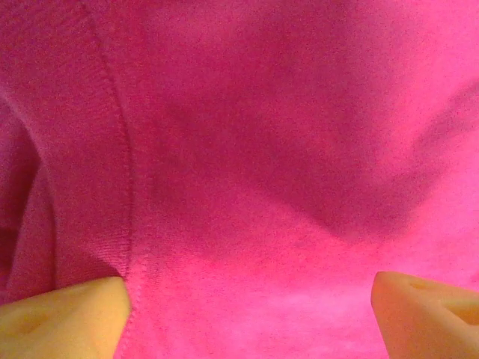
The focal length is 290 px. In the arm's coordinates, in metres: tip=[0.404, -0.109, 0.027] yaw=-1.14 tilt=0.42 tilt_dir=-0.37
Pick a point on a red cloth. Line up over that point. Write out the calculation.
Red cloth: at (242, 157)
Going straight down, the gripper lands at: (243, 280)
Error right in the image ≈ -0.002 m
Error up in the image ≈ 0.042 m
Image right, in the arm's axes = (cos(yaw), sin(yaw)) = (cos(-1.14), sin(-1.14)) = (0.418, -0.909)
Image up, in the arm's axes = (-sin(yaw), cos(yaw)) = (0.909, 0.418)
Move = error right × image right + error up × image up = -0.002 × (0.418, -0.909) + 0.042 × (0.909, 0.418) = (0.037, 0.019) m
Goal = tip + move = (0.404, -0.109) + (0.037, 0.019) = (0.441, -0.090) m
Length of the move = √(0.037² + 0.019²) = 0.042 m
Lined up to begin with (within 0.02 m)? 0.042 ≥ 0.02, so no
